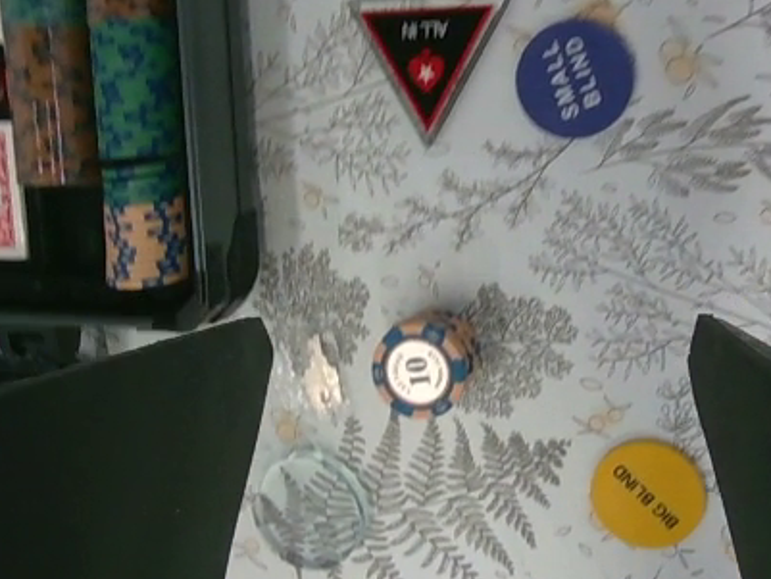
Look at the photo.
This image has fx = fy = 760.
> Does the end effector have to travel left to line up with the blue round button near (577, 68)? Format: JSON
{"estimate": false}
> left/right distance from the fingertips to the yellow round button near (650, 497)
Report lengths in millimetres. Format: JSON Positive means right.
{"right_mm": 73}
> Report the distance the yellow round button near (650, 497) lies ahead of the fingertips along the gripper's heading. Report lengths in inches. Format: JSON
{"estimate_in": 1.6}
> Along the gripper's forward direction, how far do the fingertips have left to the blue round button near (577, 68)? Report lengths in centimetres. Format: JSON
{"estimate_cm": 16.7}
